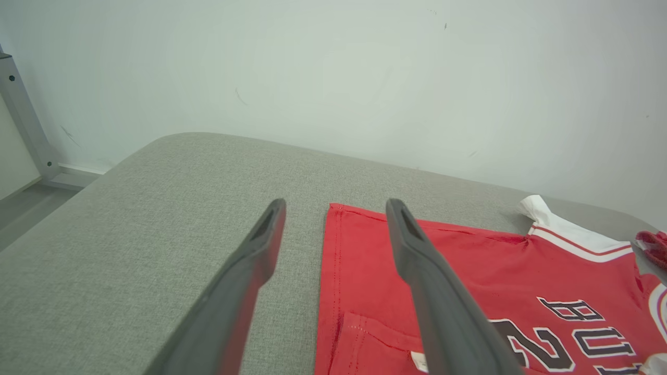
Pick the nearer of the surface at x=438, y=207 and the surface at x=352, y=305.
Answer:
The surface at x=352, y=305
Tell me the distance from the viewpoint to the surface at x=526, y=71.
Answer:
51.1 cm
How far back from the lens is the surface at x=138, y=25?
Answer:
48.5 cm
